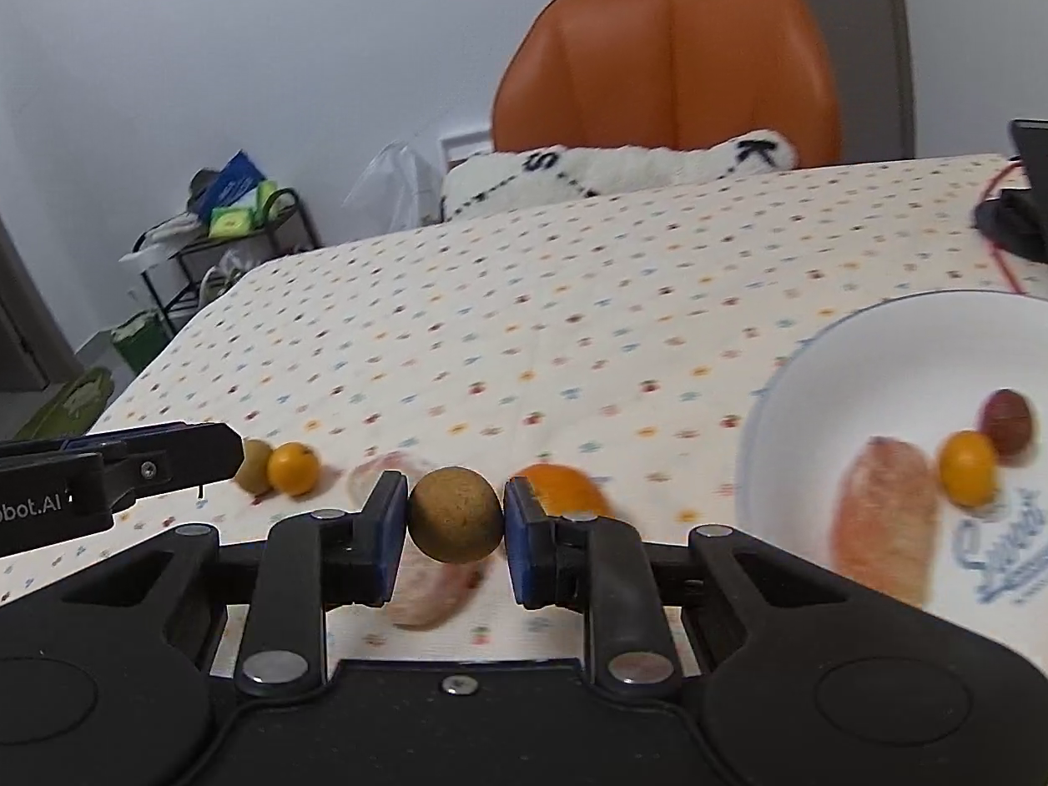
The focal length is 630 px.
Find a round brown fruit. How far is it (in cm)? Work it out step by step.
Position in the image: (452, 505)
Opposite edges: (455, 466), (455, 562)
Size in the image = 562 - 466 = 96 px
Physical size: about 2.0 cm
Distance = focal length * physical size / size in the image = 630 * 2.0 / 96 = 13.1 cm
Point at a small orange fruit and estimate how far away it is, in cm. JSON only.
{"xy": [967, 460], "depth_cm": 15.4}
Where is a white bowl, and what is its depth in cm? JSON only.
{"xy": [911, 370], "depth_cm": 20.0}
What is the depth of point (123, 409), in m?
0.418
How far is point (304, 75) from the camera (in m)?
1.699
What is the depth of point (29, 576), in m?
0.279
